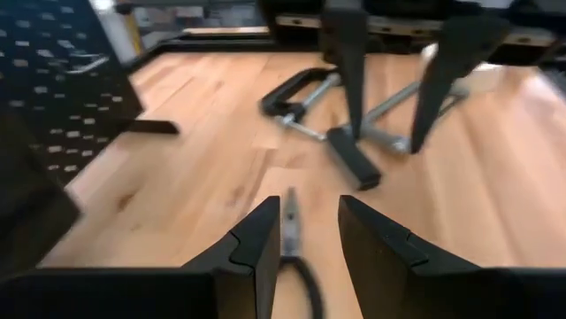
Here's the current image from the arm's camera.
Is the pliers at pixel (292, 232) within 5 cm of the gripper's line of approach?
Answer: no
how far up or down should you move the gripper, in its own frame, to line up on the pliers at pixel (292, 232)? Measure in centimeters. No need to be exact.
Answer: 9 down
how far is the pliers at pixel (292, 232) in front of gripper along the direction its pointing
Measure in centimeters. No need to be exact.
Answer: 12
